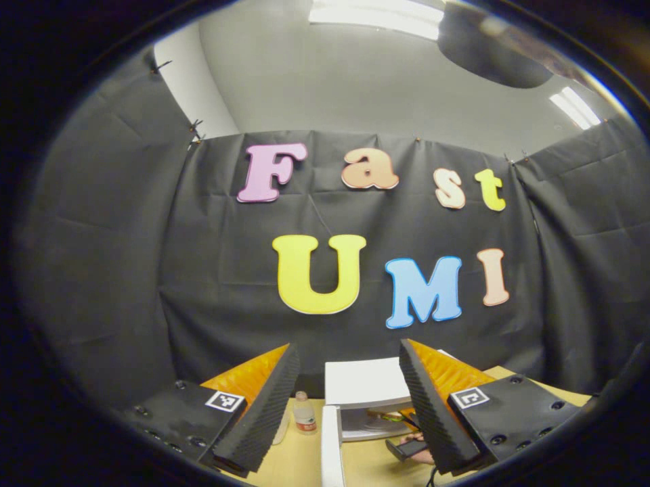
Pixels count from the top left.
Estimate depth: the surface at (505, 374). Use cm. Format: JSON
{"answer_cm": 54.2}
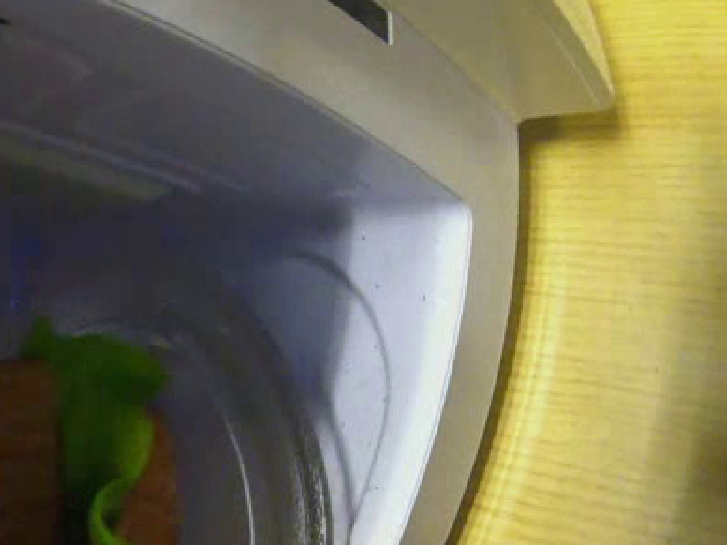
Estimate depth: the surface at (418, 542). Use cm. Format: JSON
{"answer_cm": 14.3}
